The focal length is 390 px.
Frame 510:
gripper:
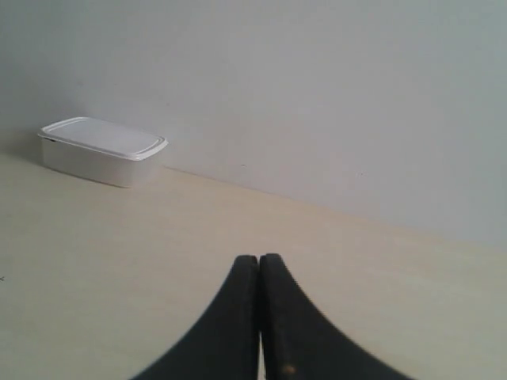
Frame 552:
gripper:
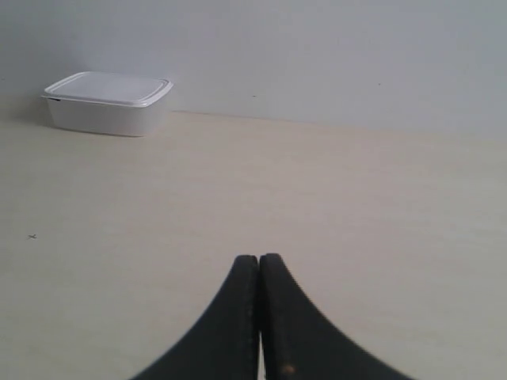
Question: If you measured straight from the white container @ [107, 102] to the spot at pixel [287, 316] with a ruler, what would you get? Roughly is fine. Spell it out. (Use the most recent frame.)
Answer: Five hundred eighty-one millimetres.

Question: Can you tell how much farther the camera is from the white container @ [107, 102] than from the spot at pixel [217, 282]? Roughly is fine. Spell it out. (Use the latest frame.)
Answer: Two hundred twenty-seven millimetres.

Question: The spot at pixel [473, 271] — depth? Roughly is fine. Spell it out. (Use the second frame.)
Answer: Three hundred ninety-six millimetres.

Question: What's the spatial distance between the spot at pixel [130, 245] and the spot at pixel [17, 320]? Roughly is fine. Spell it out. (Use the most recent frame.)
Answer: One hundred seventeen millimetres.

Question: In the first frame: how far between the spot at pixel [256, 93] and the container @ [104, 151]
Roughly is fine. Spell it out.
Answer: Two hundred sixty-two millimetres.

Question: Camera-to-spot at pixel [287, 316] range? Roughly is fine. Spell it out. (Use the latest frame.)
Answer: Eighty-two millimetres.

